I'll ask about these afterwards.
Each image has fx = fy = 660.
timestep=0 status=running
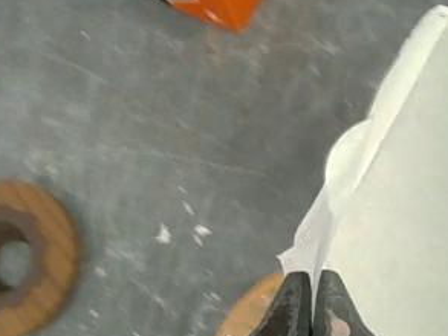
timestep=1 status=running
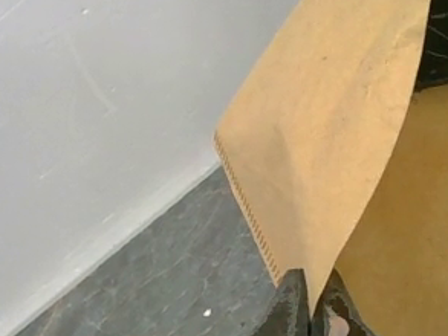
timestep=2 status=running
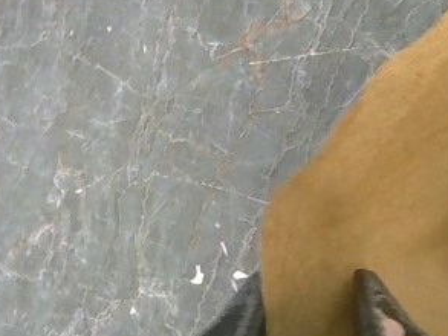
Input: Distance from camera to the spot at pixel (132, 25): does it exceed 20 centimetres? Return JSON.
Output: {"value": true}
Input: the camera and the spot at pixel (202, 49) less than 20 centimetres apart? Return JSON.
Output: {"value": false}
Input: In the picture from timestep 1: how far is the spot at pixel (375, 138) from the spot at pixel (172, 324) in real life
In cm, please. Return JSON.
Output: {"value_cm": 50.7}
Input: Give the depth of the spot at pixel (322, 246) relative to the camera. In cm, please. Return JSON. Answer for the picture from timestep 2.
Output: {"value_cm": 13.3}
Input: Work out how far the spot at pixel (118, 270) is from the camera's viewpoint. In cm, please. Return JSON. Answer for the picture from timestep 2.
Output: {"value_cm": 39.5}
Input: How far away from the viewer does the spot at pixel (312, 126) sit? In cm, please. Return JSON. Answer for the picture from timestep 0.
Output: {"value_cm": 42.2}
